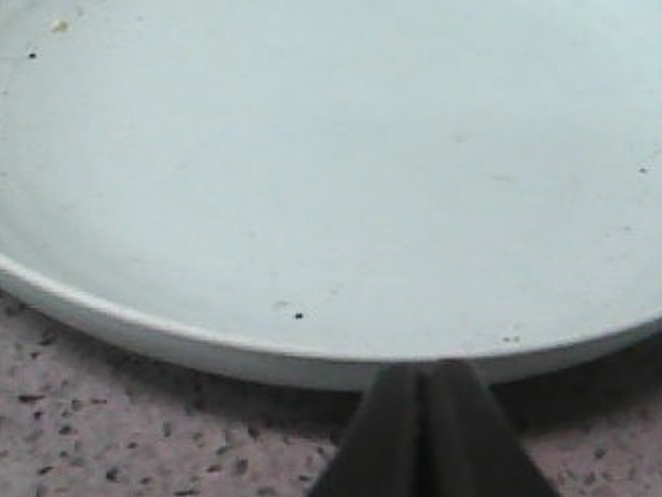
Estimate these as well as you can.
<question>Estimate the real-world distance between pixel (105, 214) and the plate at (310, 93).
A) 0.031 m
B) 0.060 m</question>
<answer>B)</answer>
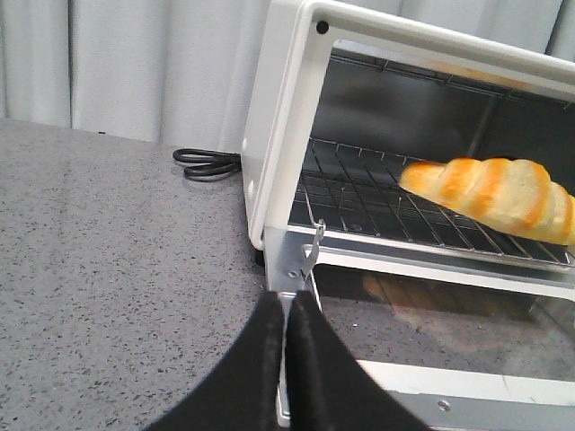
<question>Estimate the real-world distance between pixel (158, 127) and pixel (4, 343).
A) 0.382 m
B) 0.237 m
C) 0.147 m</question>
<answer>A)</answer>
